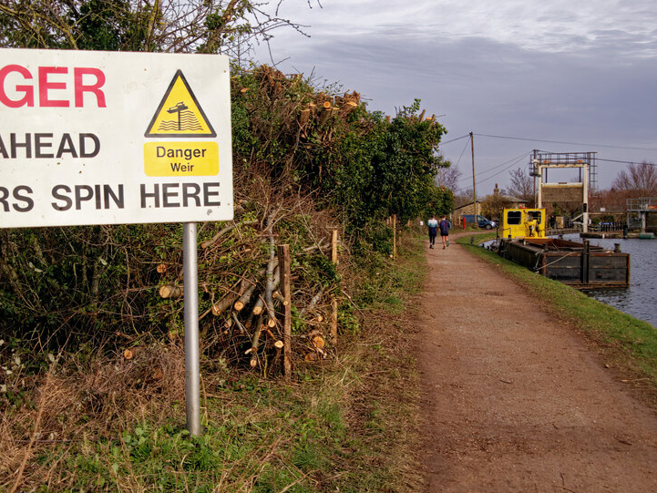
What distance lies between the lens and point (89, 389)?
16.0ft

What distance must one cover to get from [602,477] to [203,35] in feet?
20.6

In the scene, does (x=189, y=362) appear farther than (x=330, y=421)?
No

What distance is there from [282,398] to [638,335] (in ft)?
26.0

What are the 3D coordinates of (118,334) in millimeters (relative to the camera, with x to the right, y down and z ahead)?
(-2174, 914, 6258)

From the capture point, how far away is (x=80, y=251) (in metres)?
6.52

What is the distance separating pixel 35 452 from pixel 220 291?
307 cm

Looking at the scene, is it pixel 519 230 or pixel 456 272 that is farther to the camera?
pixel 519 230

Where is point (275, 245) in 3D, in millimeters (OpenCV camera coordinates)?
(-656, -11, 7620)

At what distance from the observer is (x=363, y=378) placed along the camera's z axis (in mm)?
7752

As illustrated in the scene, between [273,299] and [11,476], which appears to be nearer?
[11,476]

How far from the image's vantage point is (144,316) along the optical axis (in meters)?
6.32

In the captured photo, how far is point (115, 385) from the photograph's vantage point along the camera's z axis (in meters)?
5.04

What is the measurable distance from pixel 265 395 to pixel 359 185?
8.97m

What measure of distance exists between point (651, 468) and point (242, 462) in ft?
11.5

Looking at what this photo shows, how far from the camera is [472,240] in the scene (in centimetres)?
5176

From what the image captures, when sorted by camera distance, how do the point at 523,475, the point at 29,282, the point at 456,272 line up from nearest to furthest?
1. the point at 523,475
2. the point at 29,282
3. the point at 456,272

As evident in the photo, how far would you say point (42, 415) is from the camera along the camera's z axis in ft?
14.1

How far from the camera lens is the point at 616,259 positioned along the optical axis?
2972 centimetres

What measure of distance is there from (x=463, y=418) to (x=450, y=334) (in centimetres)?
456

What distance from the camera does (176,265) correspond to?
6.45 m

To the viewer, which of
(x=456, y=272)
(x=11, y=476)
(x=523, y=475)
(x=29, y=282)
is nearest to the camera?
(x=11, y=476)

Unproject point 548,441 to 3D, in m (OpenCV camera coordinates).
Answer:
(2.05, 1.83, 6.05)
